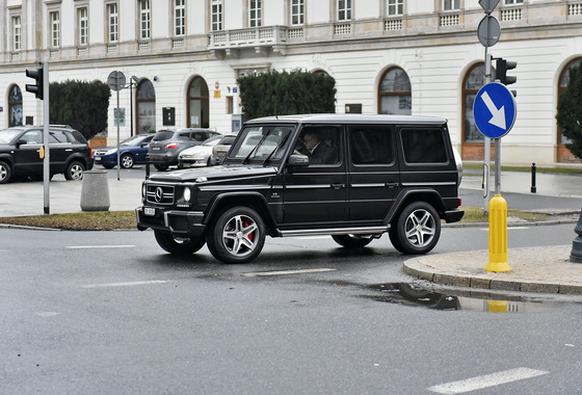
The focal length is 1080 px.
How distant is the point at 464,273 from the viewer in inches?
462

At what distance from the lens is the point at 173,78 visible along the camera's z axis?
6370 cm

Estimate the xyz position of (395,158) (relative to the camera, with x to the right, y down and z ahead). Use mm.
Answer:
(1404, -524, 14471)

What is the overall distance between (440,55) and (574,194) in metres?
23.0

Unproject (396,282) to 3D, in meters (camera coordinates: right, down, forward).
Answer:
(1.16, 0.93, 11.83)

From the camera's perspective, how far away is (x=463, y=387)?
6.75 meters

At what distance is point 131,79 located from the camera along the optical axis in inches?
2389

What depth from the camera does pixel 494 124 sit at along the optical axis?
12.8m

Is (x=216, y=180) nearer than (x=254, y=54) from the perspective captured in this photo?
Yes

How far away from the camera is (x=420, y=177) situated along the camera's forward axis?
14626 mm

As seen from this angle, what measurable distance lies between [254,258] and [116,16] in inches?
2218

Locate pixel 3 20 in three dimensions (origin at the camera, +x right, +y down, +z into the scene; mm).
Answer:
(-20065, -12374, 75325)

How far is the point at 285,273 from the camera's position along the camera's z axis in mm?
12374

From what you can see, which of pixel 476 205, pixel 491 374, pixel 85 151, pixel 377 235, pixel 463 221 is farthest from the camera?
pixel 85 151

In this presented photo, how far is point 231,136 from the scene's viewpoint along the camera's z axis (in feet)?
130

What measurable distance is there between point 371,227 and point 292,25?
44.2 m

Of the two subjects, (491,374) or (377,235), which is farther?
(377,235)

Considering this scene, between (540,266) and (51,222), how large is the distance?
966 centimetres

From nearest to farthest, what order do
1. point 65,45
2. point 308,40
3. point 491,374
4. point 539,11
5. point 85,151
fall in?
point 491,374 → point 85,151 → point 539,11 → point 308,40 → point 65,45

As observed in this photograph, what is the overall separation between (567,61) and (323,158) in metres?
35.0

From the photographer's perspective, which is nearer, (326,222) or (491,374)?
(491,374)

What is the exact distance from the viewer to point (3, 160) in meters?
31.3

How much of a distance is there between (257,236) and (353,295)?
287 centimetres
